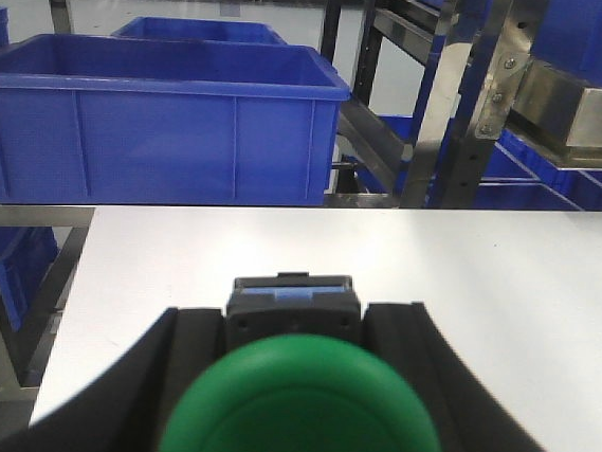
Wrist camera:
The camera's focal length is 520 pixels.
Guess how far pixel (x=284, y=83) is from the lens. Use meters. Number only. 0.972
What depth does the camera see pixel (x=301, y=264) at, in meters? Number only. 0.581
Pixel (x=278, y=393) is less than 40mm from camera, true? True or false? False.
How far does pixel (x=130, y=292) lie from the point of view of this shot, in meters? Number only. 0.524
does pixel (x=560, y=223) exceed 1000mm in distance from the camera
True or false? False.
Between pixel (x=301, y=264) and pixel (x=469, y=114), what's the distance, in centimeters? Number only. 35.4
